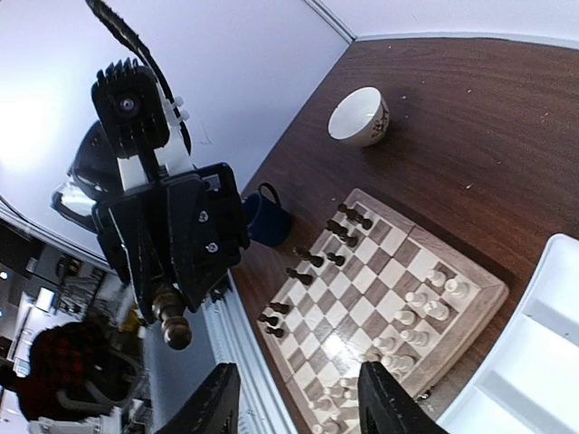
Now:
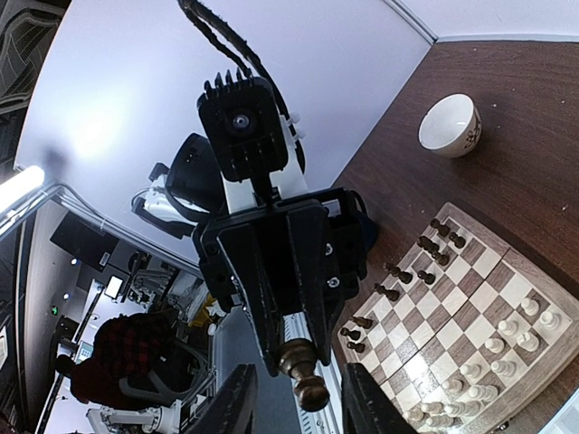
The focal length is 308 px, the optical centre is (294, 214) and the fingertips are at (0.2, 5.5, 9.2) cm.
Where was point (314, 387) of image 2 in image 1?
[177, 324]
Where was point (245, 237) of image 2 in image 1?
[132, 207]
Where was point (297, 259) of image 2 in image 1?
[171, 222]
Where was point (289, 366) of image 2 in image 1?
[158, 310]
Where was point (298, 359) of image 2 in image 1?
[165, 303]
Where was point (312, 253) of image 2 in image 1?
[184, 216]
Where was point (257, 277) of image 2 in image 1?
[137, 238]
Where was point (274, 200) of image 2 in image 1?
[162, 177]
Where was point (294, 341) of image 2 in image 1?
[164, 289]
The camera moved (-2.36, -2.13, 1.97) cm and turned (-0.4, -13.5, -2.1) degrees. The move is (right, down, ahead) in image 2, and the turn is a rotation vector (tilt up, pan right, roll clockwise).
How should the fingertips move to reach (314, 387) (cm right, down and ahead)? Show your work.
Same point in image 1: (177, 324)
Lens distortion: too large to triangulate
Depth by eye: about 9.3 cm
Right of the camera: about 0.7 cm
Down from the camera: about 5.8 cm
Offset = (right, down, depth) - fingertips = (0.7, 5.8, 9.3) - (0.2, 5.5, 9.2) = (0.5, 0.3, 0.1) cm
Would the fingertips close on that exact spot? yes
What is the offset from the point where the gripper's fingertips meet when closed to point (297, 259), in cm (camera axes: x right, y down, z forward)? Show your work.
Same point in image 1: (171, 222)
Lens distortion: small
Corrected for the turn = (171, 222) rotated by (0.4, 13.5, 2.1) degrees = (249, 216)
Shift in x = 249 - 297 = -48 px
Pixels from centre = 249 - 294 = -45 px
Depth = (focal length * move right - pixels from centre * move ahead) / shift = (308 * (-2.36) - (-45) * 1.97) / (-48) = (-726.88 - (-88.65)) / (-48) = -638.23 / (-48) = 13.3 cm
Right of the camera = (x - centre x) * depth / focal length = (297 - 294) * 13.3 / 308 = 0.1 cm
Down from the camera = (y - centre y) * depth / focal length = (259 - 214) * 13.3 / 308 = 1.9 cm
Offset = (right, down, depth) - fingertips = (0.1, 1.9, 13.3) - (0.2, 5.5, 9.2) = (-0.1, -3.6, 4.1) cm
Would the fingertips close on that exact spot? no
